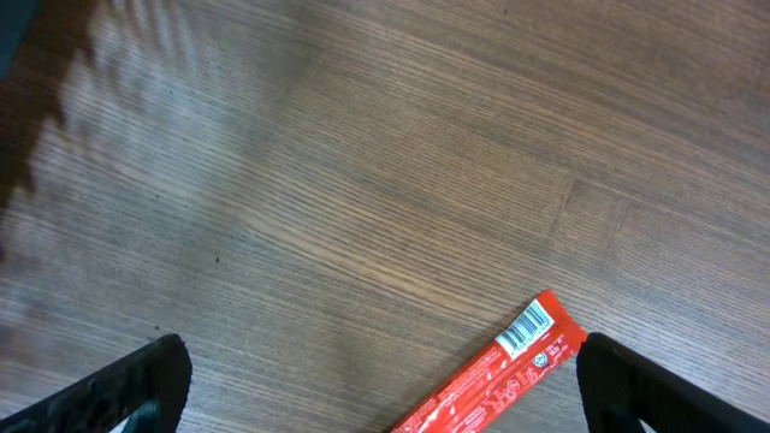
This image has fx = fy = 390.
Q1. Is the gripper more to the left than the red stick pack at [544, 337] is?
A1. yes

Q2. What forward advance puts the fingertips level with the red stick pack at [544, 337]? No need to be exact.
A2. approximately 9 centimeters

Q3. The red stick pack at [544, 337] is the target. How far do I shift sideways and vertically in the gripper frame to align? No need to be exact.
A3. right: 9 centimeters, down: 8 centimeters

